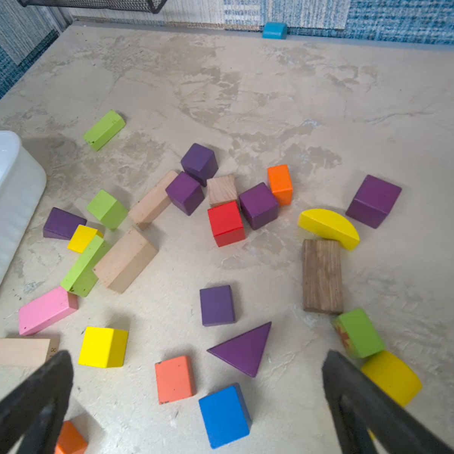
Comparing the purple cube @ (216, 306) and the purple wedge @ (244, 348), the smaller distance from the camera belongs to the purple wedge.
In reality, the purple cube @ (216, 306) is three centimetres wide.
